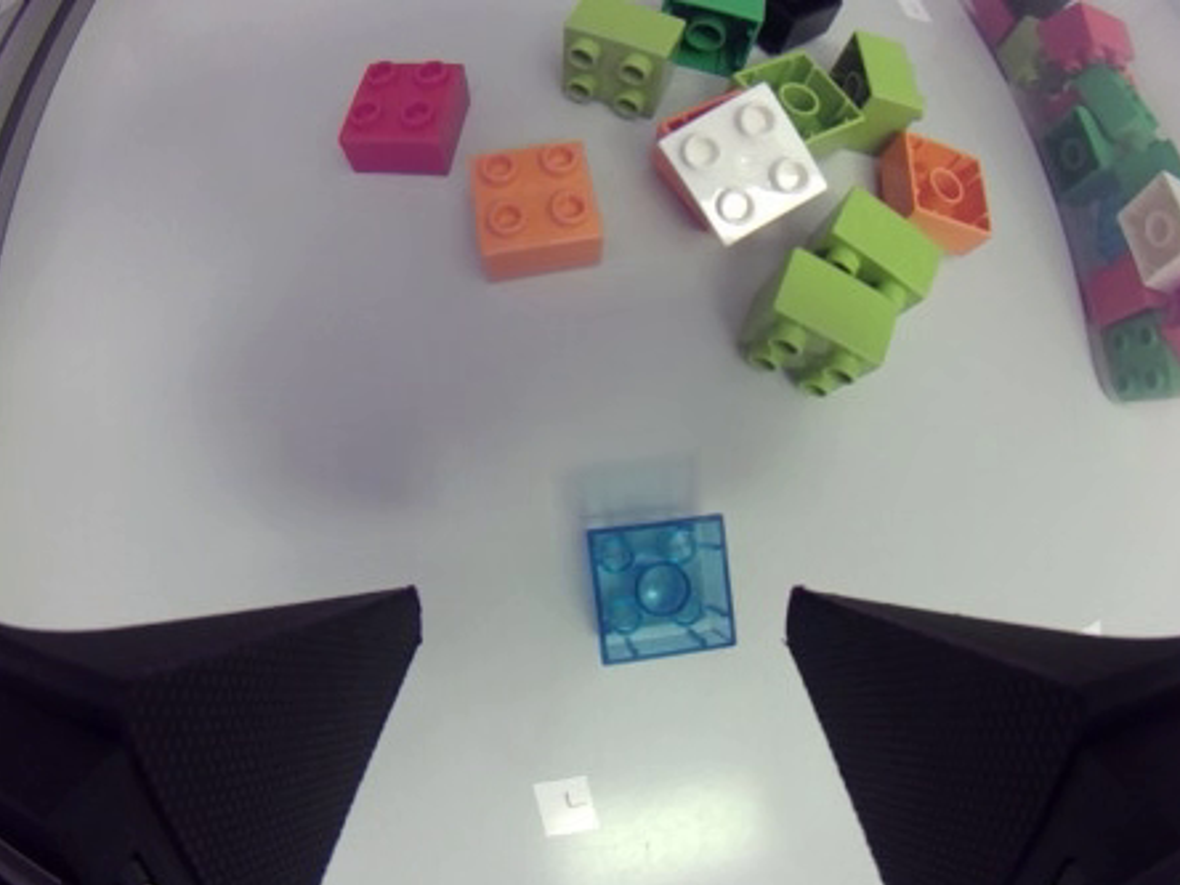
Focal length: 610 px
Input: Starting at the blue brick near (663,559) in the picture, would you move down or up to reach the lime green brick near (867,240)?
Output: Up.
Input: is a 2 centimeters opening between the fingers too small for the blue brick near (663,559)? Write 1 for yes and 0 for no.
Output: 1
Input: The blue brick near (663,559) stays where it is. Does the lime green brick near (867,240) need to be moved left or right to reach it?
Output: Left.
